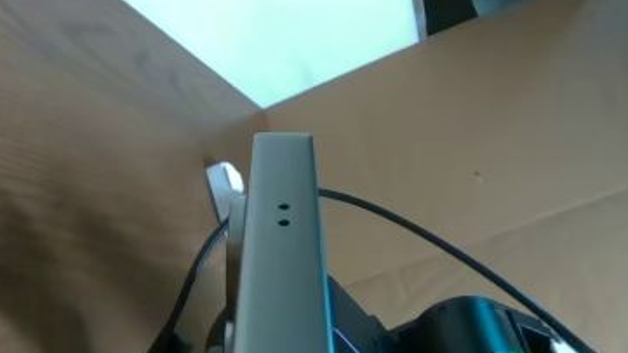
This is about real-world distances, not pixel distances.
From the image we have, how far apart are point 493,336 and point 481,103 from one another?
0.859 metres

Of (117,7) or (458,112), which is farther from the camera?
(458,112)

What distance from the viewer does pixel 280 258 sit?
0.309 feet

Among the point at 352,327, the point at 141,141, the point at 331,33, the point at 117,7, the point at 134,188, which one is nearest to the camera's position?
the point at 352,327

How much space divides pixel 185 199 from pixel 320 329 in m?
0.606

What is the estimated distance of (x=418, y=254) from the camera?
1.056m

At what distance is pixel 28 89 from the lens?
1.467 feet

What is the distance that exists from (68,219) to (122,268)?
2.85 inches

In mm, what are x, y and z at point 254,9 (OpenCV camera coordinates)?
(-88, -246, 832)

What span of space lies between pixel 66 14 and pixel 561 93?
33.37 inches

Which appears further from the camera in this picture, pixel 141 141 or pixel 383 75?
pixel 383 75

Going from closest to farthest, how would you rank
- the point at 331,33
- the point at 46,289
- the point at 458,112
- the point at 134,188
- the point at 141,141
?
the point at 46,289
the point at 134,188
the point at 141,141
the point at 331,33
the point at 458,112

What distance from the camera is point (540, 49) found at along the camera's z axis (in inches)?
41.95

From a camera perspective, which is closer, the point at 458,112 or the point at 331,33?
the point at 331,33

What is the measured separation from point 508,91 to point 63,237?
0.873 meters

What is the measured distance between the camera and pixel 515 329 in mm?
291

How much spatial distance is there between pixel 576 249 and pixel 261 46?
0.639 metres

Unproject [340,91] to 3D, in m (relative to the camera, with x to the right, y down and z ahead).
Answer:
(0.052, -0.175, 1.166)

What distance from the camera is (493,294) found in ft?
3.281

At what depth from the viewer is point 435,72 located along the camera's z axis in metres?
1.116

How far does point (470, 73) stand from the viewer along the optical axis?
109.4 centimetres

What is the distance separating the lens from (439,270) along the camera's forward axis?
104.0cm

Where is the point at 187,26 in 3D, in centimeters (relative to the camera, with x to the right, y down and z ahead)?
(-18.5, -21.7, 81.5)
